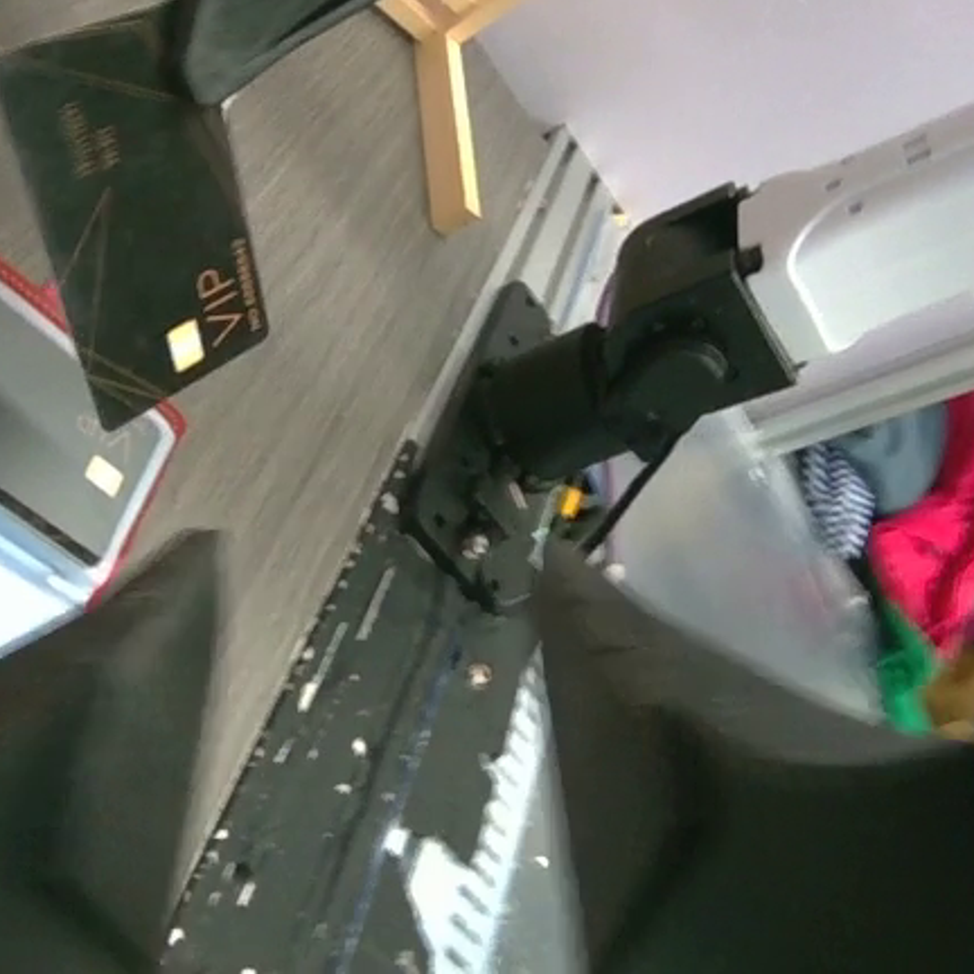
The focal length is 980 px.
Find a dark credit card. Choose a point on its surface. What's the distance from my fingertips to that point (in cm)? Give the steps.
Where the fingertips would meet: pixel (373, 556), depth ~ 14.9 cm
Dark credit card: pixel (120, 145), depth ~ 20.6 cm
Forward = object depth - fingertip depth = 20.6 - 14.9 = 5.7 cm
Right of the fingertips ~ -5.5 cm
Down from the fingertips ~ -8.0 cm
Total distance = sqrt(forward**2 + right**2 + down**2) = sqrt(5.7**2 + (-5.5)**2 + (-8.0)**2) = 11.3 cm
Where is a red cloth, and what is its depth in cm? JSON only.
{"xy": [936, 544], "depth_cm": 82.7}
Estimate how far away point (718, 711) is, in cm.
7.9
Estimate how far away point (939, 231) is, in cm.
33.3
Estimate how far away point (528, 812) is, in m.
0.395
